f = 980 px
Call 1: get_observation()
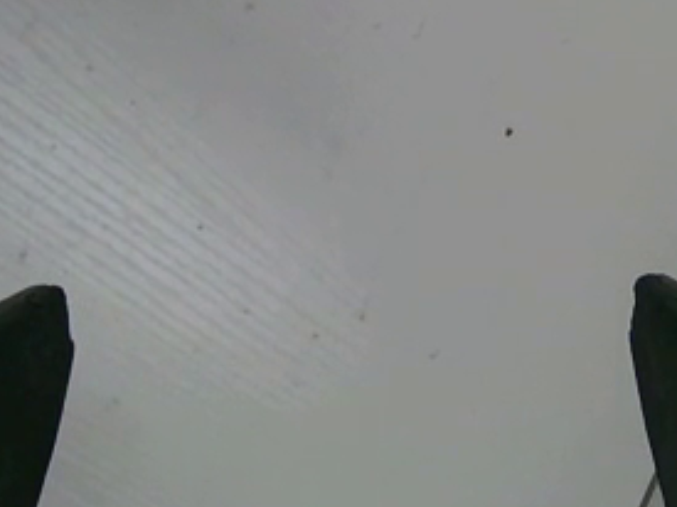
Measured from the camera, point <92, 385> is 32.8 cm away.
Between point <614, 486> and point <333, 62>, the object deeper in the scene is point <614, 486>.
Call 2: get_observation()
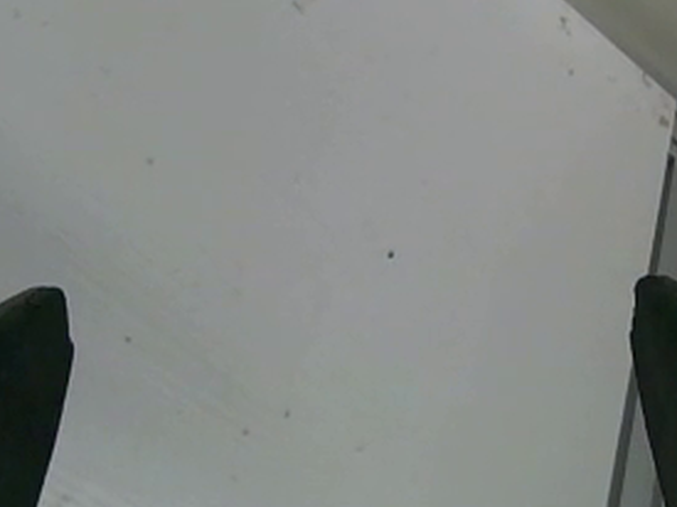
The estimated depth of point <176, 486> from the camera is 38.1 cm.
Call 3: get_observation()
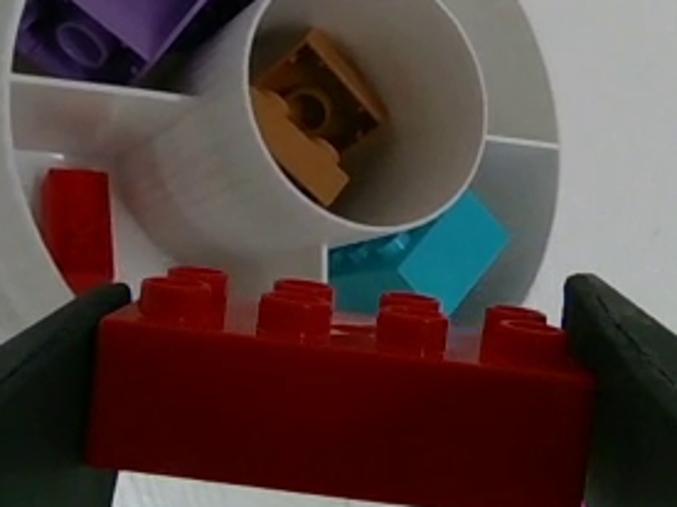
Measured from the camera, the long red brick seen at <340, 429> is 12.4 cm away.
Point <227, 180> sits 21.8 cm from the camera.
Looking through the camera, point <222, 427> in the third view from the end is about 35.1 cm away.
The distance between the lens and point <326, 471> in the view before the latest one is 41.9 cm.
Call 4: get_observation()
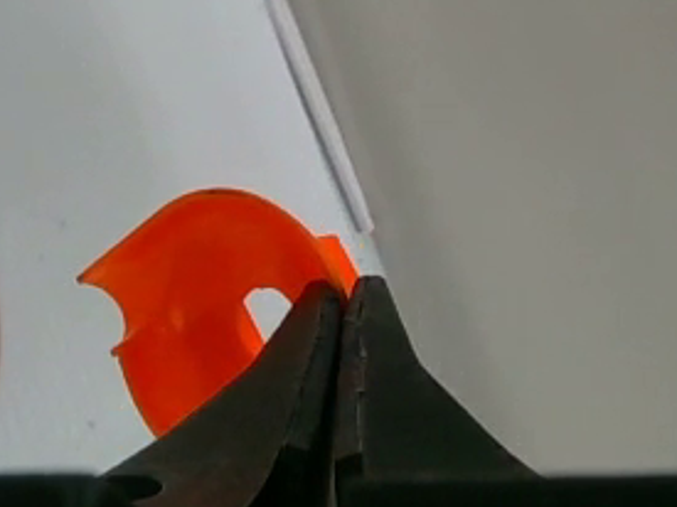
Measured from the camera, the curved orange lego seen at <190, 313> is 16.1 cm away.
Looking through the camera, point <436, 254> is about 50.0 cm away.
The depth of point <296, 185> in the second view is 47.0 cm.
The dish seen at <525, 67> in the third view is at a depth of 27.0 cm.
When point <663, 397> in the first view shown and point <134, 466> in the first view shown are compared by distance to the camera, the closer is point <663, 397> in the first view shown.
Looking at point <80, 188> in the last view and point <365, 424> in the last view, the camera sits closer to point <365, 424> in the last view.
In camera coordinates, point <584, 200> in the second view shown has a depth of 58.7 cm.
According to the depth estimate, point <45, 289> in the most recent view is 36.8 cm from the camera.
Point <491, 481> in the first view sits 41.2 cm from the camera.
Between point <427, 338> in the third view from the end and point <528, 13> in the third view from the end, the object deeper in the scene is point <528, 13> in the third view from the end.
